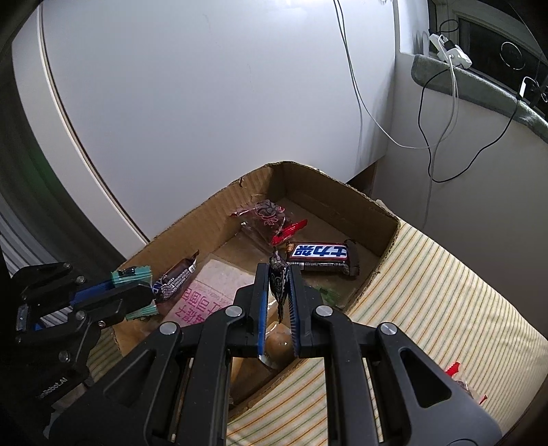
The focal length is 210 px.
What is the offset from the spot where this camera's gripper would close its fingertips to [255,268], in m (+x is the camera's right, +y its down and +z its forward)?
(-0.022, 0.019, 0.094)

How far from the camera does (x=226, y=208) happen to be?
0.788 feet

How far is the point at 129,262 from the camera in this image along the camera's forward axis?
0.582 feet

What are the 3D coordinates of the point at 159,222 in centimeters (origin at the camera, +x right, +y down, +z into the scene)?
(-15.5, 0.8, 25.4)

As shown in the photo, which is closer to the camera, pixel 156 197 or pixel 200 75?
pixel 200 75

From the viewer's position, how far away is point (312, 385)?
139mm

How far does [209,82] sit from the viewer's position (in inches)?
7.67

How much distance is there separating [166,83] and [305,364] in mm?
304

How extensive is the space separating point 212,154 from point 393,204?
598mm

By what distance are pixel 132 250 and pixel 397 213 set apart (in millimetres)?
716

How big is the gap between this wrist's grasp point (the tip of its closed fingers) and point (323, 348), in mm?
67

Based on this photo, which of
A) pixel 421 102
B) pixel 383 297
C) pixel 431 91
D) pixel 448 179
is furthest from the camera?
pixel 448 179

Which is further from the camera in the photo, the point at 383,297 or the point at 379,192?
the point at 379,192

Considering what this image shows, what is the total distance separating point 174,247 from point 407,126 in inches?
22.75

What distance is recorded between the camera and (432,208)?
1.612 feet

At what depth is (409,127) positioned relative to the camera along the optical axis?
1.427 ft

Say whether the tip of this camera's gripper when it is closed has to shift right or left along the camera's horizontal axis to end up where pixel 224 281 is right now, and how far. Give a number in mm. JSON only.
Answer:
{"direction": "left", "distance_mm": 46}

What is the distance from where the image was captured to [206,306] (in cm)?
15.9

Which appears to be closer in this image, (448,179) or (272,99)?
(272,99)

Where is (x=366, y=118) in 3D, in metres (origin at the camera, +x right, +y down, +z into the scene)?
(0.208, -0.223, 0.410)

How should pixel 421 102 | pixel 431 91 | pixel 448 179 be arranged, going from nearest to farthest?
pixel 431 91 → pixel 421 102 → pixel 448 179

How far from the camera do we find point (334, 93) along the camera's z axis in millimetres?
315

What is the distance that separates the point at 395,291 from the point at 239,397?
7.21 inches

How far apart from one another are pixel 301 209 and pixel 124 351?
0.842 ft

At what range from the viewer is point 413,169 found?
0.491m

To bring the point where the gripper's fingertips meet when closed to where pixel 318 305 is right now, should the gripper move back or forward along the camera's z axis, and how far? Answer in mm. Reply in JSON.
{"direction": "back", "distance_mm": 45}

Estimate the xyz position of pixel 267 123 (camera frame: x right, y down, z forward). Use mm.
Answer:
(-11, -131, 277)
